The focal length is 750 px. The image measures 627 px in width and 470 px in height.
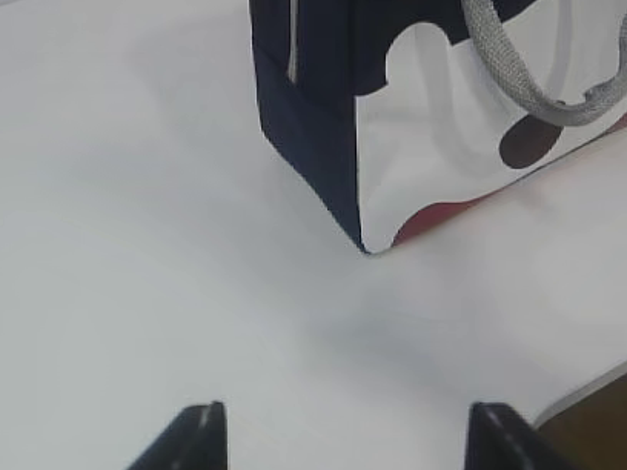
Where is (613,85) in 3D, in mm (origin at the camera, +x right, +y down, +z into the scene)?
(152, -75, 382)

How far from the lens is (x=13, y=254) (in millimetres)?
482

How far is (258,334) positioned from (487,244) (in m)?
0.150

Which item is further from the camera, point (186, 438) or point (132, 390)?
point (132, 390)

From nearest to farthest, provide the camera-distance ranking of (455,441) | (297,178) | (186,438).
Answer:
(186,438), (455,441), (297,178)

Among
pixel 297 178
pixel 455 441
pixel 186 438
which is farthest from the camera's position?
pixel 297 178

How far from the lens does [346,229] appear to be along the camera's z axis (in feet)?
1.501

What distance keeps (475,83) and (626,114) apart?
162 mm

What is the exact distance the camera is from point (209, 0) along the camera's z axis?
681 millimetres

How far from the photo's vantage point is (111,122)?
569mm

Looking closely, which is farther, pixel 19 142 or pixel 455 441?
pixel 19 142

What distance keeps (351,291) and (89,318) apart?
0.500ft

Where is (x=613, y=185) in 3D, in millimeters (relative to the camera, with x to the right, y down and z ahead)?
(194, -32, 487)

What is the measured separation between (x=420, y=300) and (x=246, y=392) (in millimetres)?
113

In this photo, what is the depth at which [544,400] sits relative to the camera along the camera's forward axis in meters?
0.385

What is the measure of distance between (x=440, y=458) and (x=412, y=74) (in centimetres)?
19.2

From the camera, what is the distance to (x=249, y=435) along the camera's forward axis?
38.2 cm

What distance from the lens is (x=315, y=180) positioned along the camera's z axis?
1.554 ft

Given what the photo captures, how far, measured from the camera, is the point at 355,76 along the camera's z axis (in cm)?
37.1

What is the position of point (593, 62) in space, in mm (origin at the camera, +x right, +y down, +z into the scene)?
(165, -101, 446)

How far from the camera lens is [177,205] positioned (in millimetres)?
503

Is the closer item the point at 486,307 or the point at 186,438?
the point at 186,438

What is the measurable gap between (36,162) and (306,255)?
216 millimetres
